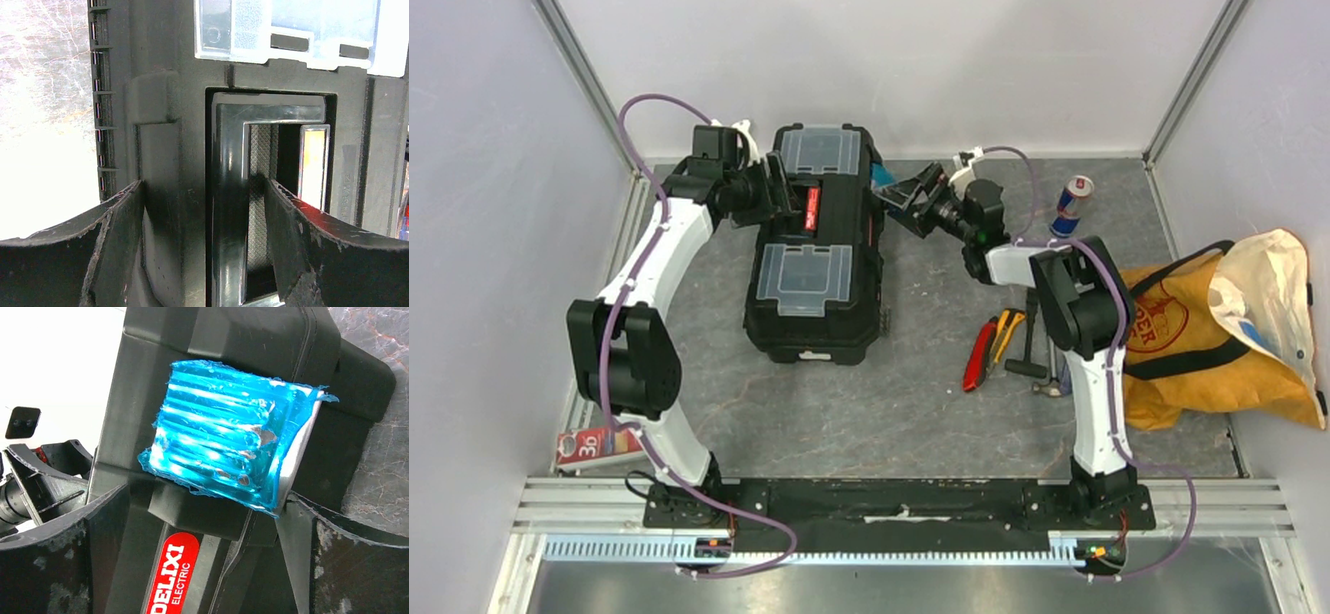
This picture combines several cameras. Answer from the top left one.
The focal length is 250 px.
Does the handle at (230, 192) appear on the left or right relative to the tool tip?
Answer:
Right
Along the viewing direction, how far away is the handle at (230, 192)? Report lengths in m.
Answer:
0.117 metres
